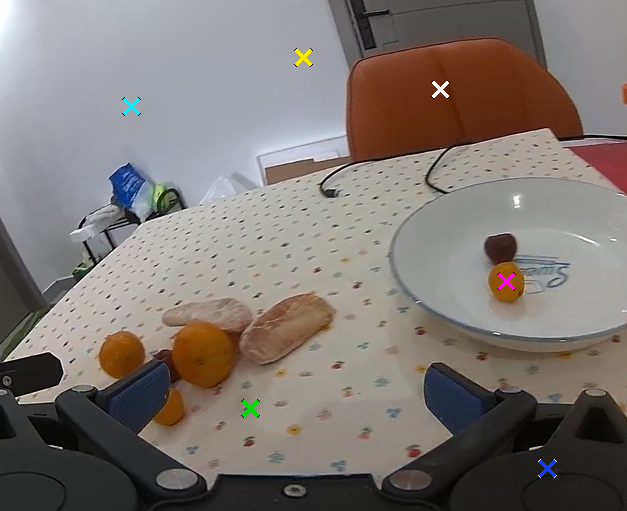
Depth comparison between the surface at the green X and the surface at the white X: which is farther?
The surface at the white X is deeper.

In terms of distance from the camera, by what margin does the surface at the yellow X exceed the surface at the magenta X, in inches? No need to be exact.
Around 53 in deeper.

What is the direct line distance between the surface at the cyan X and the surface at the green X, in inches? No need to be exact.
About 79 in.

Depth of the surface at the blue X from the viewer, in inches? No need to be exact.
Roughly 2 in.

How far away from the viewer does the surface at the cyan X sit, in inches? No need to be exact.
It's about 71 in away.

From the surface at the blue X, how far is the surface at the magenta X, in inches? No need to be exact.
About 8 in, straight-line.

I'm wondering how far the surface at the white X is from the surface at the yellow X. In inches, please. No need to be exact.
Roughly 43 in.

